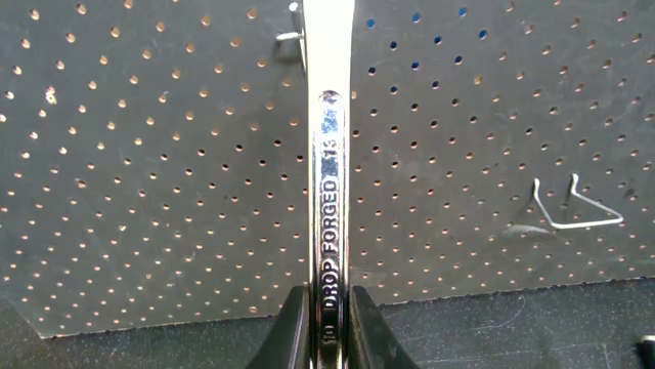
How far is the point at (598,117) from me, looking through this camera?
That's 21.4 cm.
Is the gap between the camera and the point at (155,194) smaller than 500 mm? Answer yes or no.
yes
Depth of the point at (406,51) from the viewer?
It's 19.2 cm away.
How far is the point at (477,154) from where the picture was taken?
Its depth is about 22.6 cm.
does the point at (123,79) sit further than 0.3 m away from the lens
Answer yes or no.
no
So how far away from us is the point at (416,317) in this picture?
Depth: 29.1 cm.
